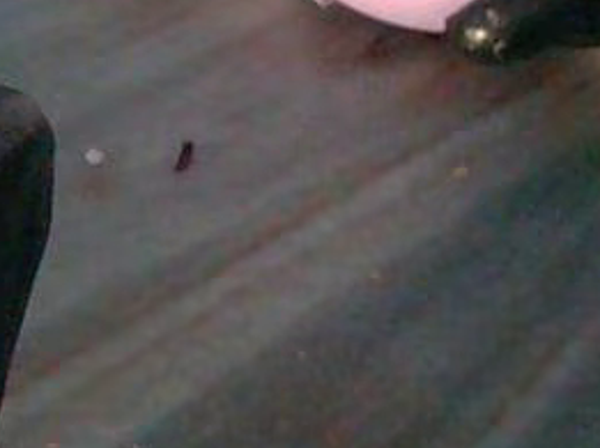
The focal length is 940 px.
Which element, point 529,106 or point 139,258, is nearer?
point 139,258

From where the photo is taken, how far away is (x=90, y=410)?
6.51 inches

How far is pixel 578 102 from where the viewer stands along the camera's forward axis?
23.8 cm

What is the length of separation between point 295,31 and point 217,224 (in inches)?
3.18

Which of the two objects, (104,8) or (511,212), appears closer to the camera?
(511,212)

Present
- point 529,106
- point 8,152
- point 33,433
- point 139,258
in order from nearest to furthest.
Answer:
1. point 8,152
2. point 33,433
3. point 139,258
4. point 529,106

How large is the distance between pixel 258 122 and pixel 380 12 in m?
0.042

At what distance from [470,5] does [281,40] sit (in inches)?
2.65

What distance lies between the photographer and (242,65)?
9.60 inches

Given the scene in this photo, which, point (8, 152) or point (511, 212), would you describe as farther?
point (511, 212)

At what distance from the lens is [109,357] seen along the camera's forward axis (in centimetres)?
17.4

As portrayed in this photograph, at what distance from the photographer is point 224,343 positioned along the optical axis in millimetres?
178

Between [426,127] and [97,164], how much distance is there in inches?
3.13

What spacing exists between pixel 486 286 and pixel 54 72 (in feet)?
0.404

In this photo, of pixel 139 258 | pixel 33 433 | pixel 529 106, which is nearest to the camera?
pixel 33 433

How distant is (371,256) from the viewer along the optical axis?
19.6 centimetres

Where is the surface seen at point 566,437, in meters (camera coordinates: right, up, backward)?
(0.046, -0.037, -0.168)

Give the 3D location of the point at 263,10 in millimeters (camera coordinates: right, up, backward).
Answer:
(-11, 62, -266)

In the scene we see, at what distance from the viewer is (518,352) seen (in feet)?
0.591

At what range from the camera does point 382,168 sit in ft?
0.707

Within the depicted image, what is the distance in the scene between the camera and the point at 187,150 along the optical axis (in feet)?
0.712

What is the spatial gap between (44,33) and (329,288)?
0.386 ft

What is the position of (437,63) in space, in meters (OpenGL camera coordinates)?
(0.037, 0.044, -0.249)
